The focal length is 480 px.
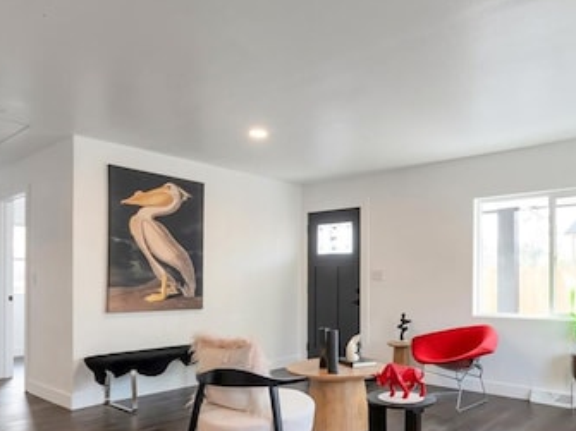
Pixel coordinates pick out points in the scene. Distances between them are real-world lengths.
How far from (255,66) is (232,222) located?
296 cm

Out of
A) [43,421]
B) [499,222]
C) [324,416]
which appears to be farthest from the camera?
[499,222]

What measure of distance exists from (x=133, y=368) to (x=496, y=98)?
3802 mm

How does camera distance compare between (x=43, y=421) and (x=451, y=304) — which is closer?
(x=43, y=421)

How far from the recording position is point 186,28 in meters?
2.77

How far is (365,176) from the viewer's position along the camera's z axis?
600cm

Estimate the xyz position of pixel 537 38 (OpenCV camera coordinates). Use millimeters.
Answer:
(1385, -970, 2583)

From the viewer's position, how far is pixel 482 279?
191 inches

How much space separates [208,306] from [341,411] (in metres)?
2.50

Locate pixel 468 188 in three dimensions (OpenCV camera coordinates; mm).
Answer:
(1971, -291, 4986)

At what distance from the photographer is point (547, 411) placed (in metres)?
3.83

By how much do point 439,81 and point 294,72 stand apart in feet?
3.15

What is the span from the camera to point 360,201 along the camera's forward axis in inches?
237

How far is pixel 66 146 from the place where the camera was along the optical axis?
4860 mm

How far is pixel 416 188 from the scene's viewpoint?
5.45 m

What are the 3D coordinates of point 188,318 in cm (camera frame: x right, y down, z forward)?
(-105, 115, 533)

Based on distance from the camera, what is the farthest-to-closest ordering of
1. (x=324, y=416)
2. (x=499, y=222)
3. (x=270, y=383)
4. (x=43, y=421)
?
(x=499, y=222), (x=43, y=421), (x=324, y=416), (x=270, y=383)

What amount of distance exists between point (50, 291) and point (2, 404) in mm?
1127

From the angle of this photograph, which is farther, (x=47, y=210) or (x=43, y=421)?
(x=47, y=210)

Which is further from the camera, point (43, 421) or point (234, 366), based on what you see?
point (43, 421)

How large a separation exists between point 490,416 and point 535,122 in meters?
2.55

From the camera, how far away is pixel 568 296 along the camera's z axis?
4129mm

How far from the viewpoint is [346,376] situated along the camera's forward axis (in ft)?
10.7
